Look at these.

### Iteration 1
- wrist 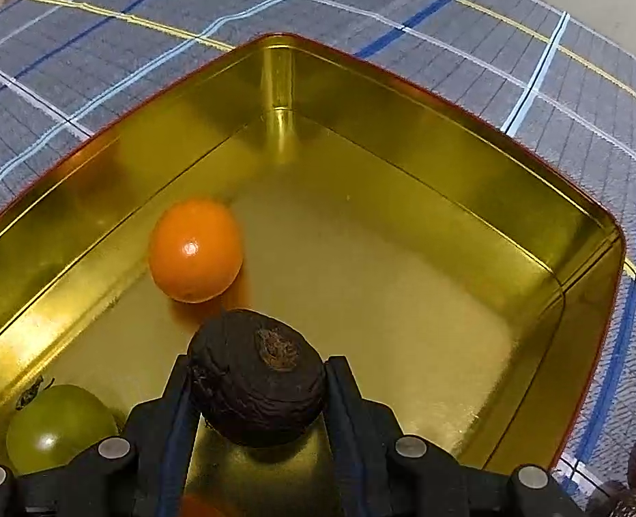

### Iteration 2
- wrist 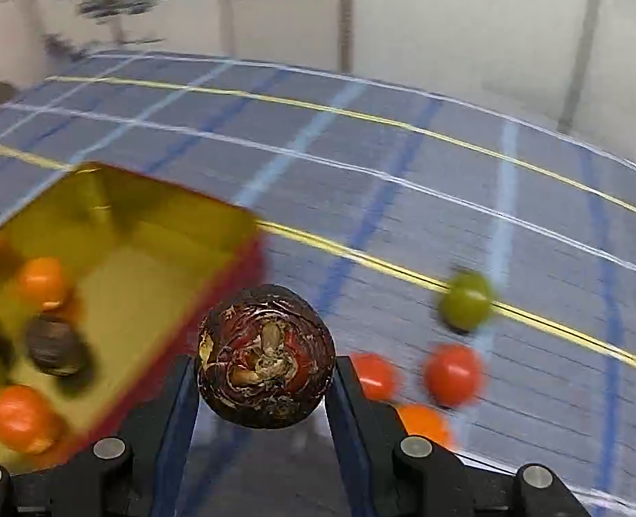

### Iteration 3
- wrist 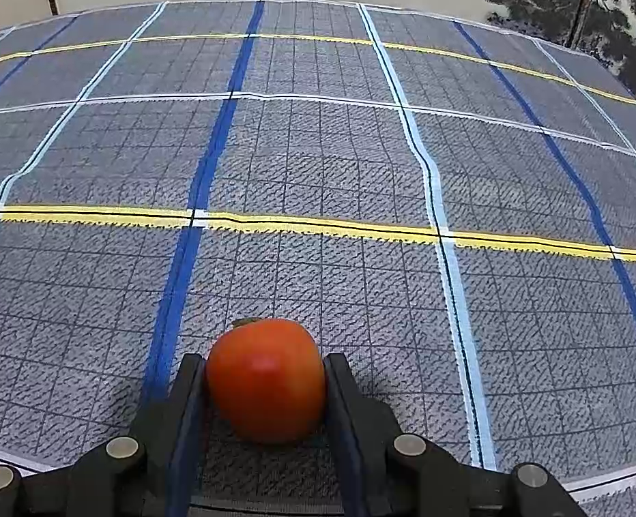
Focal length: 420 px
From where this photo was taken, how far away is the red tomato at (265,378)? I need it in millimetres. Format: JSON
{"value_mm": 98}

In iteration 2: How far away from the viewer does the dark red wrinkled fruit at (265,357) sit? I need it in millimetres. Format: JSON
{"value_mm": 99}

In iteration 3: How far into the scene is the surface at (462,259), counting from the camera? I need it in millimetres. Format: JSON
{"value_mm": 167}

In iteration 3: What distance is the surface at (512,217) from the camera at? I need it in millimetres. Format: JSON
{"value_mm": 187}

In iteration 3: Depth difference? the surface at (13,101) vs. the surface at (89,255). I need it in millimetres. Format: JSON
{"value_mm": 81}

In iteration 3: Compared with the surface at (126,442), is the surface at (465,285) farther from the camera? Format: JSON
{"value": true}

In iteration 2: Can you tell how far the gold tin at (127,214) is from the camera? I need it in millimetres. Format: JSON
{"value_mm": 315}

